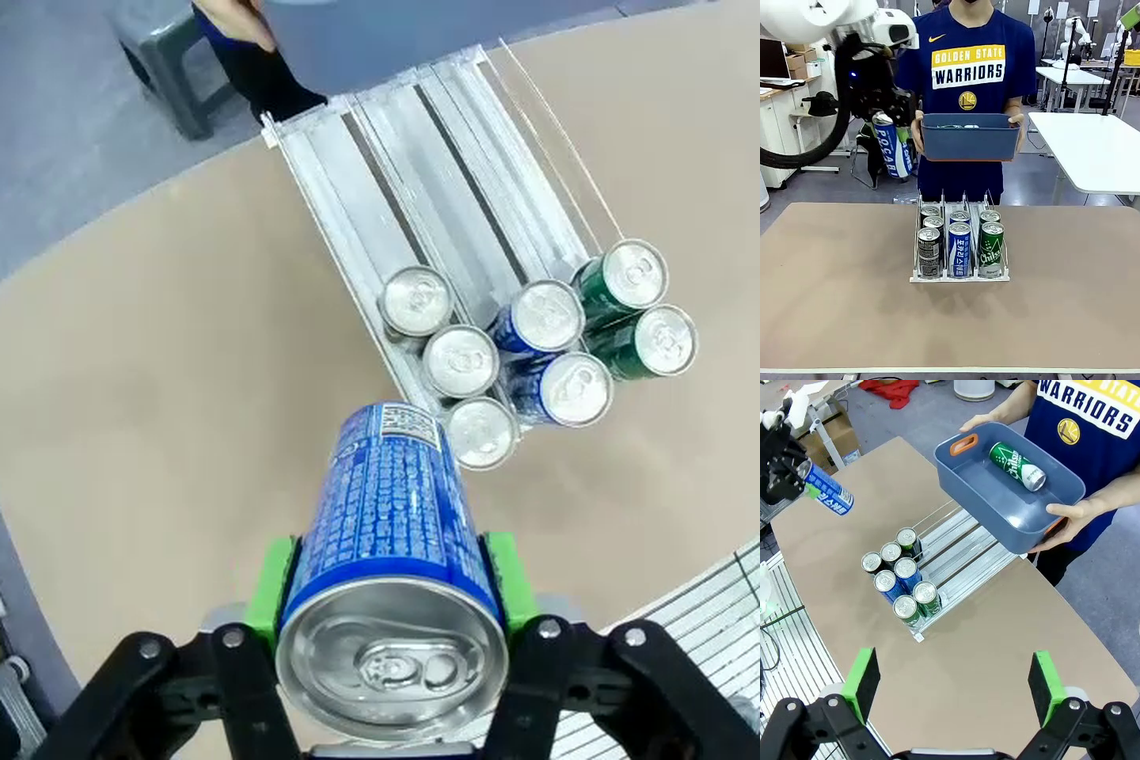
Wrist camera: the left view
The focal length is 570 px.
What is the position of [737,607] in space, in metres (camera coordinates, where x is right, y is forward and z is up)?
(0.483, 0.625, -0.309)

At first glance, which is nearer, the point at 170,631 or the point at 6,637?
the point at 170,631

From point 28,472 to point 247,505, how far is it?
10.05 inches

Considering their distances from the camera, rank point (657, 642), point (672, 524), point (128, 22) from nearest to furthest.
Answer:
point (657, 642) < point (672, 524) < point (128, 22)

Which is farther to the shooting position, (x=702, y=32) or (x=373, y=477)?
(x=702, y=32)

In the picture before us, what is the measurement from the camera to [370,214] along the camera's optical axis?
0.528 m

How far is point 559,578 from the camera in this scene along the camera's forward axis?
1.666ft

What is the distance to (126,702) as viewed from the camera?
9.2 cm

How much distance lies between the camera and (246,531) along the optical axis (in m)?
0.519

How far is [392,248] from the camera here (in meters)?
0.525

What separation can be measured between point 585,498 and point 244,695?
18.62 inches

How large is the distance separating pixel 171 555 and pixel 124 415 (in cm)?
14.5

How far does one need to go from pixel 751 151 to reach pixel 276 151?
0.534 metres

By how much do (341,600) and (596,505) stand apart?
0.457 metres

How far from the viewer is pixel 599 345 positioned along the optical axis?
0.455 m

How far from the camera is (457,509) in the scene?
154mm

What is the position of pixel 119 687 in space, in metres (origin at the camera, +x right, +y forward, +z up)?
(-0.053, 0.095, -0.062)

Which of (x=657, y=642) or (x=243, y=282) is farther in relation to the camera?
(x=243, y=282)

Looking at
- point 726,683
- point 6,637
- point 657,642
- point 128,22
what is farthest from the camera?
point 6,637

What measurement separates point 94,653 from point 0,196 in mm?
1566

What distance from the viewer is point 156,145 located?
1.471 metres

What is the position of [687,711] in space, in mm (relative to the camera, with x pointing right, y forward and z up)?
(56, 81, -61)

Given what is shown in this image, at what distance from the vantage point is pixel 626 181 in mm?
525
